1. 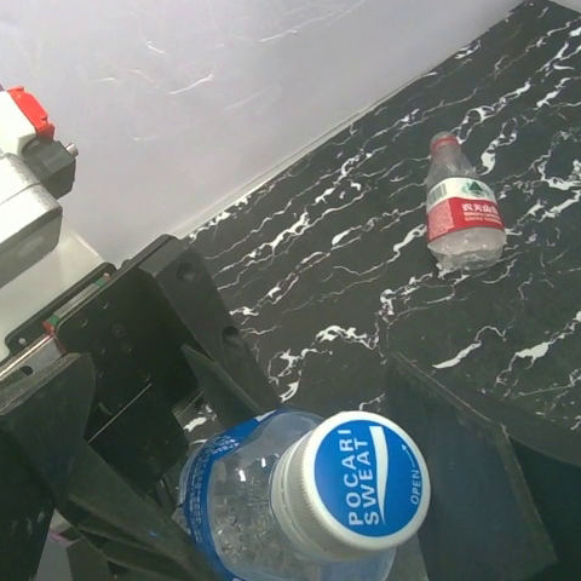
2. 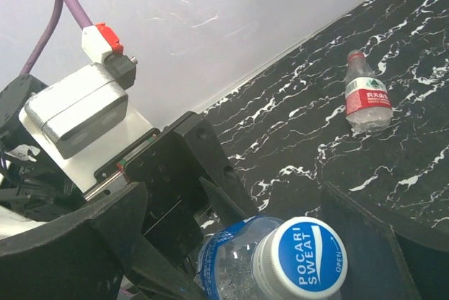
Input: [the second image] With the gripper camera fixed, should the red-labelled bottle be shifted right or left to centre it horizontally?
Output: Left
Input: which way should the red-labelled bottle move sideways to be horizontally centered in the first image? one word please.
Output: Left
